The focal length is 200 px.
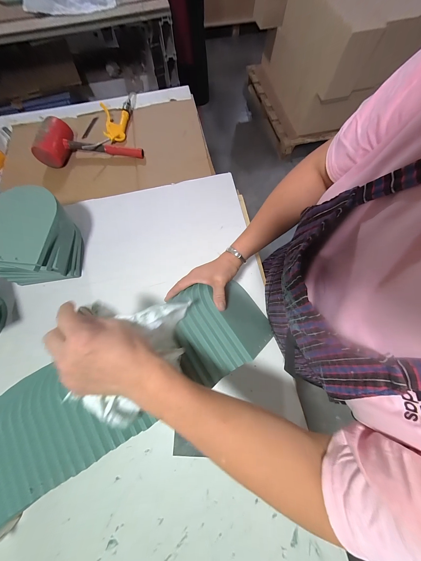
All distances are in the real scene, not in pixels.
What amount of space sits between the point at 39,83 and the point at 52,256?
1653 mm

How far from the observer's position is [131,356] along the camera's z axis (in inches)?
8.01

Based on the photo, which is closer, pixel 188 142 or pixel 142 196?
pixel 142 196

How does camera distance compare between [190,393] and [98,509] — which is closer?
[190,393]

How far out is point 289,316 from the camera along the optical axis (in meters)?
0.275

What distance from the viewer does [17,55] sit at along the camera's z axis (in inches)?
45.10

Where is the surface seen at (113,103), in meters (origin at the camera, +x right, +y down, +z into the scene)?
(-0.368, -0.671, 0.757)

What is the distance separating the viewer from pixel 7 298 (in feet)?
1.578

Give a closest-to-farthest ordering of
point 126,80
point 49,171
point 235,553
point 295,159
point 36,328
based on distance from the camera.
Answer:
1. point 235,553
2. point 36,328
3. point 49,171
4. point 126,80
5. point 295,159

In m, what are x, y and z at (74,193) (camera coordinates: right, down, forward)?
(-0.432, -0.275, 0.632)

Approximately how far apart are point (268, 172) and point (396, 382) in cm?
192.1

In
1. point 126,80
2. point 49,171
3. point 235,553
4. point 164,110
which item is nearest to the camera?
point 235,553

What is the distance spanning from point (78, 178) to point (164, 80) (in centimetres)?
131.0

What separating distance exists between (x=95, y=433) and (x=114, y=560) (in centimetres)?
24.9

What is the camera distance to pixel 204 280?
366 millimetres

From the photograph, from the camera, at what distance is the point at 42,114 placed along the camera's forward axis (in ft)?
2.411

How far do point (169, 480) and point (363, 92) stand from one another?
236.6 centimetres

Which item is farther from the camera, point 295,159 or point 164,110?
point 295,159

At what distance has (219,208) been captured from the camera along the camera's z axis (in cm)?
56.7

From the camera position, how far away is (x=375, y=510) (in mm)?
147

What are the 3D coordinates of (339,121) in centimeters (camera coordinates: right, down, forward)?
(106.8, -131.5, 164.9)

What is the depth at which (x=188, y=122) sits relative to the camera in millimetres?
720

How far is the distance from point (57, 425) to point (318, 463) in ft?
1.159
